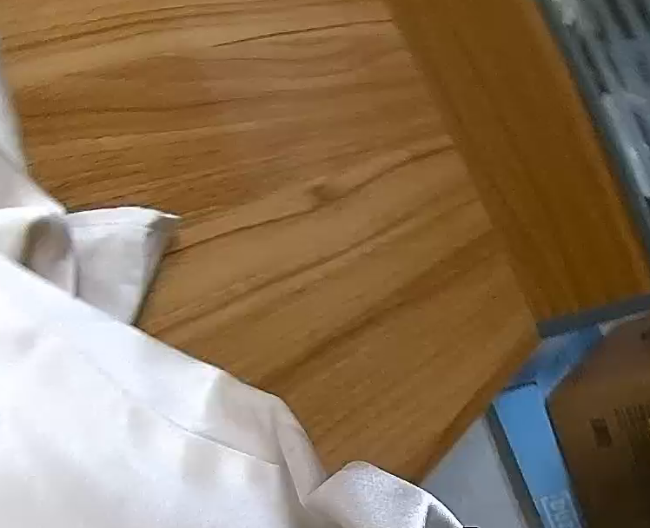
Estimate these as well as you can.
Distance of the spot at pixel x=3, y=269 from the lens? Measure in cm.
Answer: 18.3 centimetres.
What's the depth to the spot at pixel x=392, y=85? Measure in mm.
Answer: 513 millimetres.
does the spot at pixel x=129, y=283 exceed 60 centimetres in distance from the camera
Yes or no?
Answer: No.
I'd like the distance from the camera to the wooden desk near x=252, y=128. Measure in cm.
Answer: 39.1 centimetres.
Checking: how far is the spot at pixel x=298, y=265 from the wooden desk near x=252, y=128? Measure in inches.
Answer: 3.5 inches.
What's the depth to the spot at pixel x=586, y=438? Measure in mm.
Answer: 607 millimetres.
